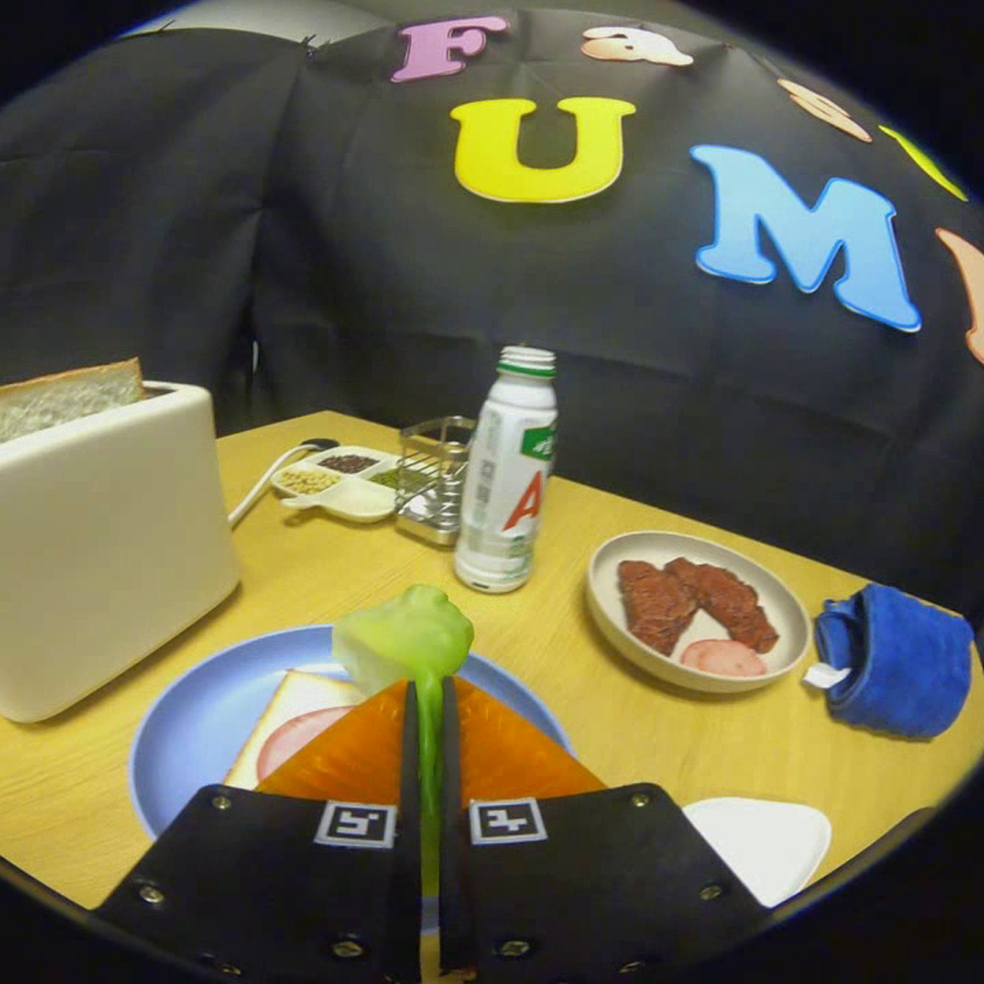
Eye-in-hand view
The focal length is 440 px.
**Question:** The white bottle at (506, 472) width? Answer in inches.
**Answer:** ~2.3 inches

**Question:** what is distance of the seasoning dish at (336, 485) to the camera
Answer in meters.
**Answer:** ~0.460 meters

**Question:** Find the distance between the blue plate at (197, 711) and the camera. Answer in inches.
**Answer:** ~6.9 inches

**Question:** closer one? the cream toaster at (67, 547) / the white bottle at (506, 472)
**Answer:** the cream toaster

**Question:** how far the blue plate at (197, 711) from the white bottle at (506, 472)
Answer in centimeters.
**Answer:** ~25.6 centimeters

